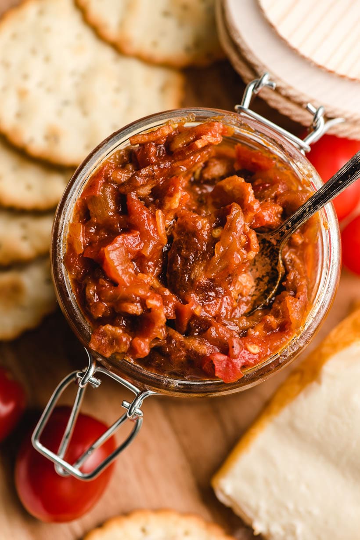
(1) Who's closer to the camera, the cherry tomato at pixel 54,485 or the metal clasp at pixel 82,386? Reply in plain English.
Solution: Between the cherry tomato at pixel 54,485 and the metal clasp at pixel 82,386, the lens is nearest to the metal clasp.
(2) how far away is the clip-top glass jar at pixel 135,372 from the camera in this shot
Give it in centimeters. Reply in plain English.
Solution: The distance from the camera to the clip-top glass jar at pixel 135,372 is 21.5 centimeters.
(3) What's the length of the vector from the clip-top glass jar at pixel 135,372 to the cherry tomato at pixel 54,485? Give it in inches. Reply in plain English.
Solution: In the real scene, the clip-top glass jar at pixel 135,372 and the cherry tomato at pixel 54,485 are separated by 2.8 inches, point to point.
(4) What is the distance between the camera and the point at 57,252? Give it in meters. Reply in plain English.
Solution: The camera is separated from the point at 57,252 by 0.222 meters.
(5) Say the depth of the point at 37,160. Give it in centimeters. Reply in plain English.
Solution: In camera coordinates, the point at 37,160 has a depth of 28.7 centimeters.
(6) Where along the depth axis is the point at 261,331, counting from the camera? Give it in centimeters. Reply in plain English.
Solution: Along the camera's viewing axis, the point at 261,331 is 21.7 centimeters out.
